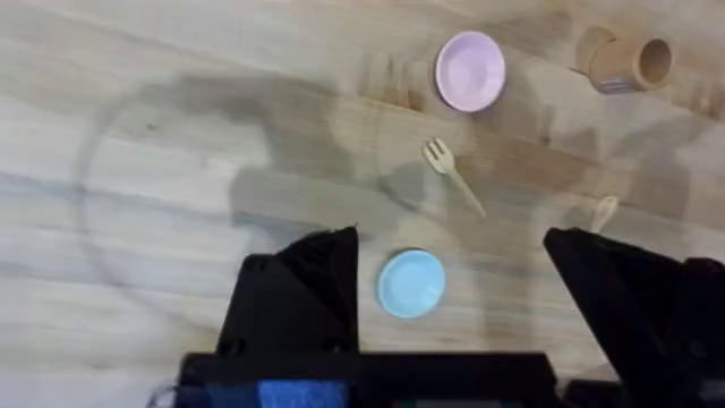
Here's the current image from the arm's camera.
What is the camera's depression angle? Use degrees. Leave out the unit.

70

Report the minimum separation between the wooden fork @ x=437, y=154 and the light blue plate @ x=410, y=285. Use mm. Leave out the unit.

72

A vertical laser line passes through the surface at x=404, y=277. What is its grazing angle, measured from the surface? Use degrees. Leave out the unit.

89

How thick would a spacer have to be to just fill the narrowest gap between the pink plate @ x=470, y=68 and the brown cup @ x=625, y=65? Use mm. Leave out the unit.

112

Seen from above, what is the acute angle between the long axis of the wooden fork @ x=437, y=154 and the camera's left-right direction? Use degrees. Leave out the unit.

44

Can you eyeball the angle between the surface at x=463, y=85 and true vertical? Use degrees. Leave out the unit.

86

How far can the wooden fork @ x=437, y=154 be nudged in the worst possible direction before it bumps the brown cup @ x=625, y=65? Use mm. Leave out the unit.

184

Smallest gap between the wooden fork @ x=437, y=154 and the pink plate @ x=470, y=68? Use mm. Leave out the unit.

35

